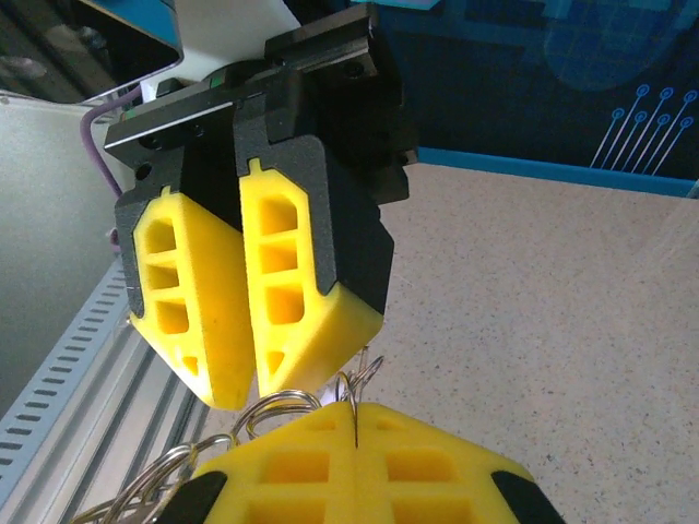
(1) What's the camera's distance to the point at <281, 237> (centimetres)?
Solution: 10.8 centimetres
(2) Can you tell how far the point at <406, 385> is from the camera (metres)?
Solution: 0.382 metres
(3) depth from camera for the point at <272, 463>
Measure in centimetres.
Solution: 7.1 centimetres
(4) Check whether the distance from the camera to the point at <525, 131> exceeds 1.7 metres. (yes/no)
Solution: no
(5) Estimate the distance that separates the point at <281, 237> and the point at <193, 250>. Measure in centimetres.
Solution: 3.0 centimetres
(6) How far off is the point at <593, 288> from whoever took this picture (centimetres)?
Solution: 49.9 centimetres
